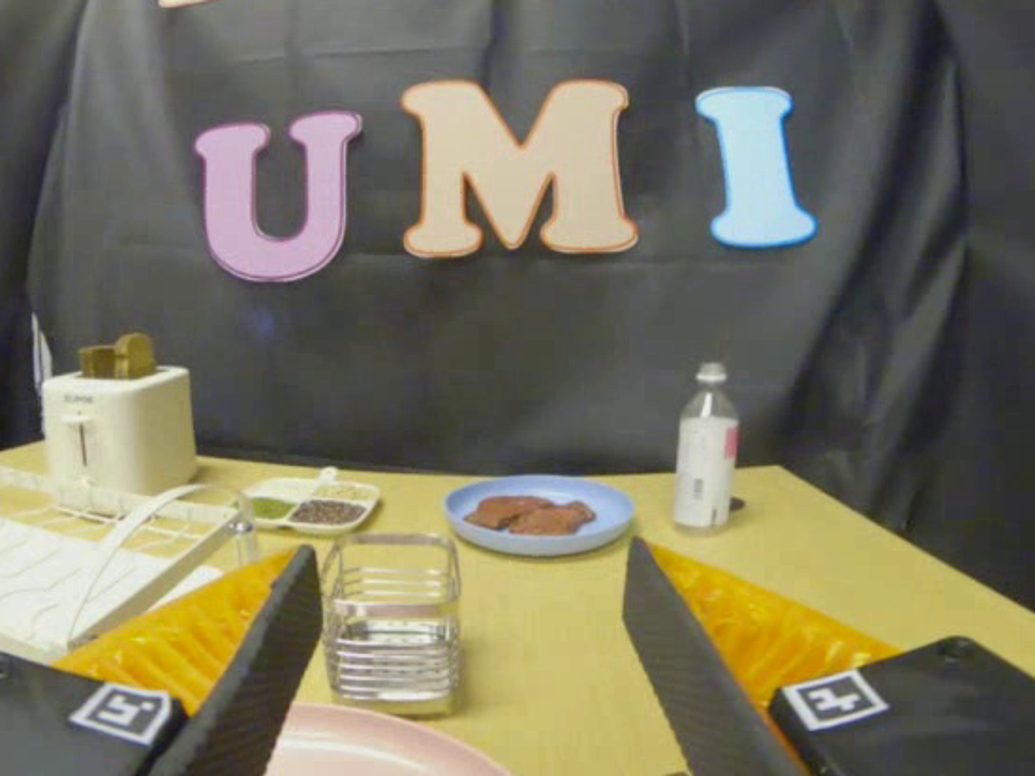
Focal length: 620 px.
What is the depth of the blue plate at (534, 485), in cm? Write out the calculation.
Actual size: about 19.2 cm
Edge pixels: (447, 515), (632, 515)
Size in the image = 632 - 447 = 185 px
Depth = focal length * actual size / size in the image = 620 * 19.2 / 185 = 64.3 cm
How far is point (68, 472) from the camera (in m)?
0.521
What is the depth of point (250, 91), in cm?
101.6
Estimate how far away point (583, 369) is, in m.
0.921
